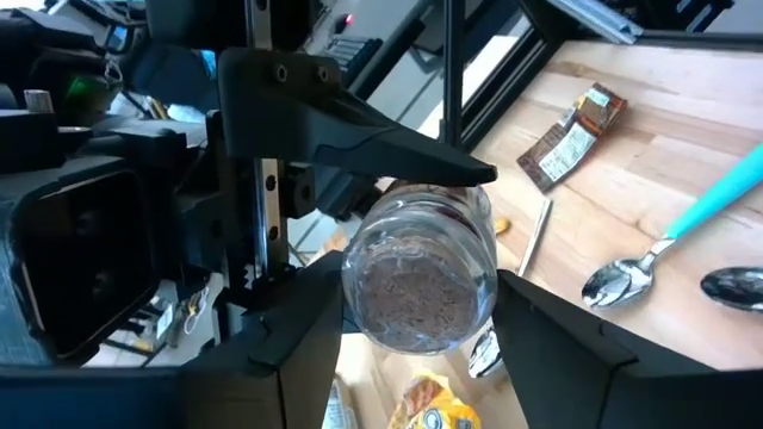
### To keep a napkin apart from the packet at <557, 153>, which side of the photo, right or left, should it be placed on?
left

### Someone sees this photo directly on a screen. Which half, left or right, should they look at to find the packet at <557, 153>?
right

